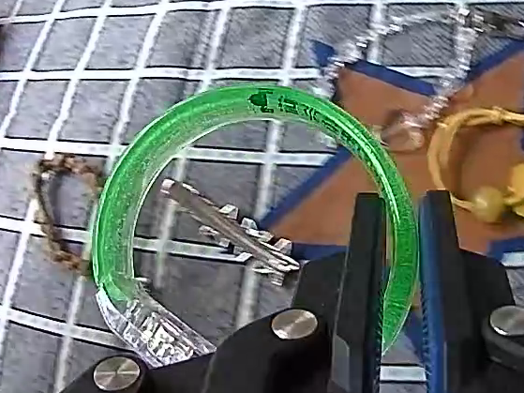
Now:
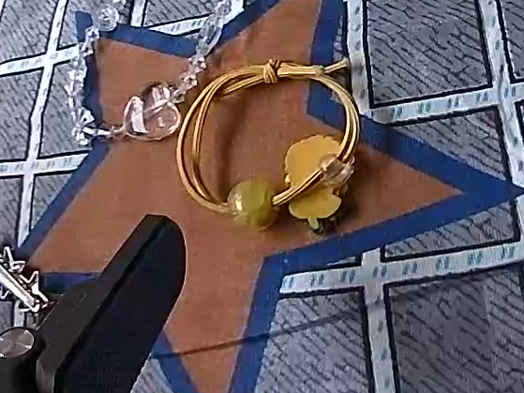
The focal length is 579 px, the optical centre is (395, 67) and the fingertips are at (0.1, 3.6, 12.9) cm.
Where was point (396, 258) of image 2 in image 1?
out of view
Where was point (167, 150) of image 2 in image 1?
[413, 159]
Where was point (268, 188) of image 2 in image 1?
[502, 194]
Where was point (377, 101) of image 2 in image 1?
out of view
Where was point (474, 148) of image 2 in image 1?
out of view
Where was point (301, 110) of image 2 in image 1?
[516, 145]
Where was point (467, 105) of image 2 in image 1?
out of view
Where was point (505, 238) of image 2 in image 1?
out of view
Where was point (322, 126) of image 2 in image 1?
out of view
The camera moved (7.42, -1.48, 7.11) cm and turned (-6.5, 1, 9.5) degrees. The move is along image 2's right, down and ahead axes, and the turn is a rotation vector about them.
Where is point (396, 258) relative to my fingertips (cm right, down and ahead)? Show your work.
In image 1: out of view, so can't triangulate
Depth by eye: about 13.7 cm
Right of the camera: about 0.0 cm
Down from the camera: about 4.7 cm
Offset = (right, down, depth) - fingertips = (0.0, 4.7, 13.7) - (0.1, 3.6, 12.9) = (-0.1, 1.1, 0.8) cm
Would the fingertips close on that exact spot? maybe
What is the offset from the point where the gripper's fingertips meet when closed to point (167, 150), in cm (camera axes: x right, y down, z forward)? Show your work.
In image 1: (413, 159)
Lens distortion: large, but it has little effect on this depth
Without the rotation = (413, 159) rotated by (6.5, -1, -9.5) degrees = (412, 89)
Parallax in x = 412 - 167 = 245 px
Pixels from centre = 412 - 395 = 17 px
Depth = (focal length * move right - pixels from centre * move ahead) / parallax = (579 * 7.42 - 17 * 7.11) / 245 = (4296.18 - 120.87) / 245 = 4175.31 / 245 = 17.0 cm
Right of the camera: about -7.2 cm
Down from the camera: about 2.6 cm
Offset = (right, down, depth) - fingertips = (-7.2, 2.6, 17.0) - (0.1, 3.6, 12.9) = (-7.3, -1.0, 4.1) cm
Would the fingertips close on that exact spot? no
